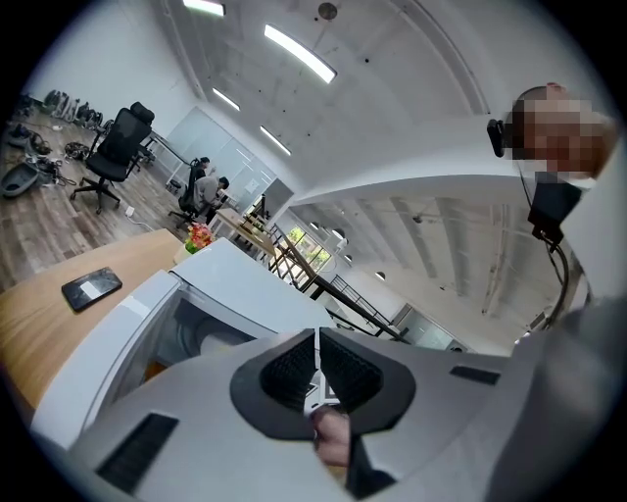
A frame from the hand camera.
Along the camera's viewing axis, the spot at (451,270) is 3.63 meters out.
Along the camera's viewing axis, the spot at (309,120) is 3.07 meters out.
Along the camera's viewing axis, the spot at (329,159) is 4.06 meters out.
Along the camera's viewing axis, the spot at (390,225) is 4.54 meters out.
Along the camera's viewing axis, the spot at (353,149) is 3.09 meters out.
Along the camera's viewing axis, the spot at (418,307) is 5.47 meters out.
